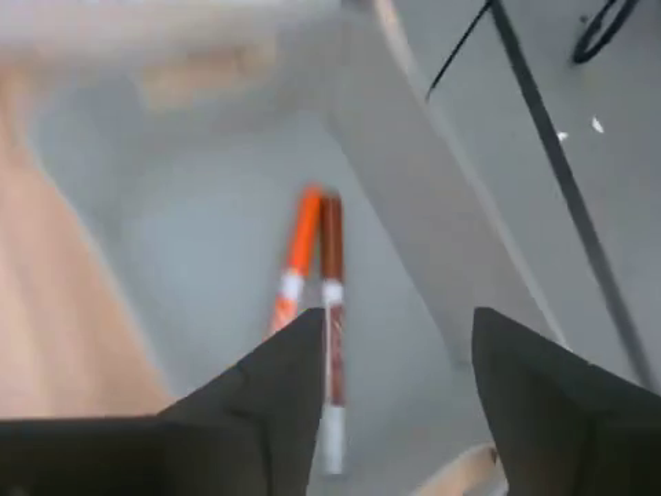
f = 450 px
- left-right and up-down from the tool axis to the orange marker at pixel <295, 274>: Left: 4 cm / down: 3 cm
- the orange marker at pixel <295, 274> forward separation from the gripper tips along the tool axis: 10 cm
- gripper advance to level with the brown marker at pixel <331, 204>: 13 cm
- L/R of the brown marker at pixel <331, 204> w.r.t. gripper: Left
